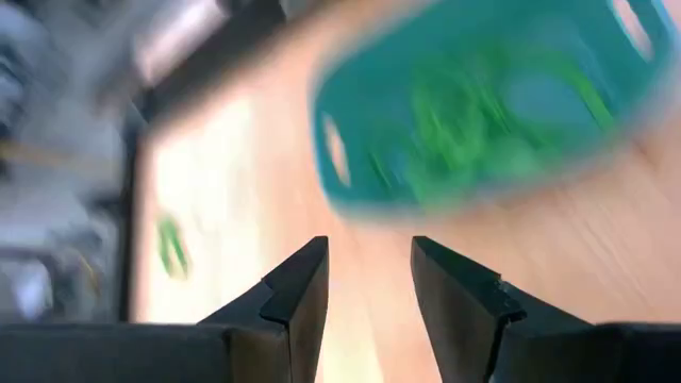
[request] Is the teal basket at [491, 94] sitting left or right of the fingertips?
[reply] right
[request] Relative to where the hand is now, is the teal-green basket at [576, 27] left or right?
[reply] right
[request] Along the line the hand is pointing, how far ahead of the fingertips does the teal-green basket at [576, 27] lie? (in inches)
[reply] 3.9 inches
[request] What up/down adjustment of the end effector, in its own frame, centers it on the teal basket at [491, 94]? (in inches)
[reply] 1.7 inches up
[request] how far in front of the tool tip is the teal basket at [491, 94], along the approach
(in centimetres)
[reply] 10.3 centimetres
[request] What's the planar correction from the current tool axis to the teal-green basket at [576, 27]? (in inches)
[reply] 4.4 inches to the right; 3.0 inches up
